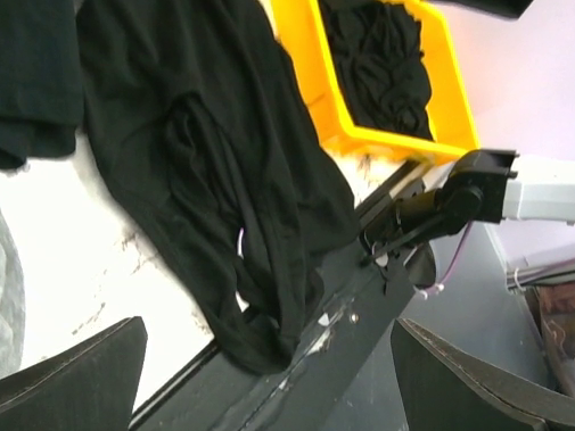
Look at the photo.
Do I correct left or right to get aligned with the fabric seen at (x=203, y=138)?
left
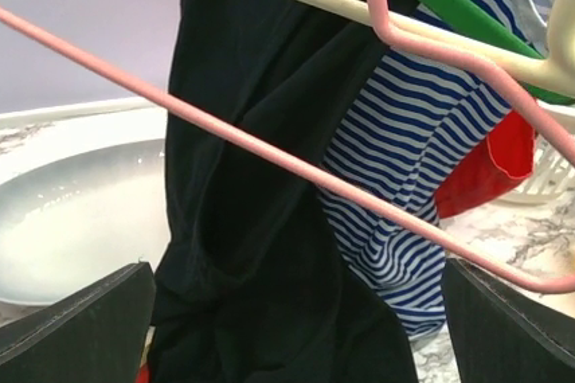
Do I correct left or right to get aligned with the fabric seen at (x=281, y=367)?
left
